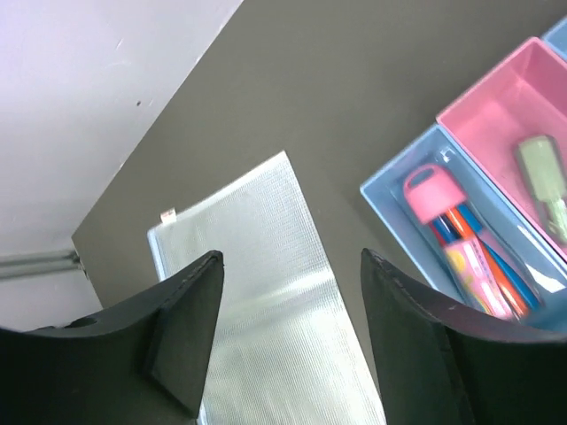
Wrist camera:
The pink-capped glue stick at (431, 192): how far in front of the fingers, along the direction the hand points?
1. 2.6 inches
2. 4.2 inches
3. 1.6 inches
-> 2
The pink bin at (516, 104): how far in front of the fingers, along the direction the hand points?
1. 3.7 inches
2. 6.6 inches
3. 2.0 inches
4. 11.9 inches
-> 2
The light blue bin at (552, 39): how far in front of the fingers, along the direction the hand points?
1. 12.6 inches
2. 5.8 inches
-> 2
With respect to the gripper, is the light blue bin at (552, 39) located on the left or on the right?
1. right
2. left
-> 1
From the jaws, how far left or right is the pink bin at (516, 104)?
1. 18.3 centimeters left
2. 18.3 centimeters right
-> 2
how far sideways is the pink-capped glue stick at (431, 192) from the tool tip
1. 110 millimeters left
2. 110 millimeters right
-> 2
